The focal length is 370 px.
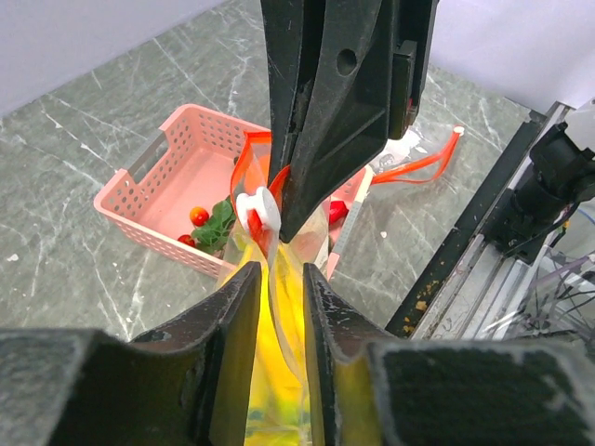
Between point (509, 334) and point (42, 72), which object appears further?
point (42, 72)

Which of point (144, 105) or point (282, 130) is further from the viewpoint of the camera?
point (144, 105)

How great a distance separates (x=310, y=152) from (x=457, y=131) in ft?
1.75

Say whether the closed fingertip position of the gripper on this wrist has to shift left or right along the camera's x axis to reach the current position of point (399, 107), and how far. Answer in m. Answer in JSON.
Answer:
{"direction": "right", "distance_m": 0.048}

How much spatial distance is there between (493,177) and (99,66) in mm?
748

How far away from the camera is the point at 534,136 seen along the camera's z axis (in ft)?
2.13

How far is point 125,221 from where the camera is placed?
41.7 centimetres

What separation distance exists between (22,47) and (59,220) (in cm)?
31.2

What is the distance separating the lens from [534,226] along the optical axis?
512 millimetres

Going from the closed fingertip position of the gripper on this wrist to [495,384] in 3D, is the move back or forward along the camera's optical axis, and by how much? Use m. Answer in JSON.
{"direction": "back", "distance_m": 0.116}

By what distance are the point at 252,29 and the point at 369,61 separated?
2.439 feet

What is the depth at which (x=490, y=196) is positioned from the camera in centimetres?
56.9

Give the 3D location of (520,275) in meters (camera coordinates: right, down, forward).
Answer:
(0.304, 0.068, 0.491)

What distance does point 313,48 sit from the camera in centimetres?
14.8

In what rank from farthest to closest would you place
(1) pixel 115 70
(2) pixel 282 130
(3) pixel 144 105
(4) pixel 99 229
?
1. (1) pixel 115 70
2. (3) pixel 144 105
3. (4) pixel 99 229
4. (2) pixel 282 130

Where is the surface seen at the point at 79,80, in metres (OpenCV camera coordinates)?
(-0.407, -0.272, 0.675)

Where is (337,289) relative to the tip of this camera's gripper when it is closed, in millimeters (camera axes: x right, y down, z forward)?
(54, 67, 336)

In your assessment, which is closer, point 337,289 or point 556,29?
point 337,289

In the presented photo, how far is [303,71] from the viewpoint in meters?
0.15

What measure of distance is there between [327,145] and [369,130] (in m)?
0.03

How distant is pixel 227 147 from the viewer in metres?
0.56

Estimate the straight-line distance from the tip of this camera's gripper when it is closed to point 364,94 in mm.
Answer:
87

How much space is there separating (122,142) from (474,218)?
57.2 centimetres

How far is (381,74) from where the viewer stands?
15.8 centimetres

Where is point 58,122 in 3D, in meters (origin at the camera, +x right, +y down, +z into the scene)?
(-0.406, -0.176, 0.613)

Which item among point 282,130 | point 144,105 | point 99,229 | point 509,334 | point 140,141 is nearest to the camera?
point 282,130

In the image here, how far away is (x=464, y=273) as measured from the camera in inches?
19.37
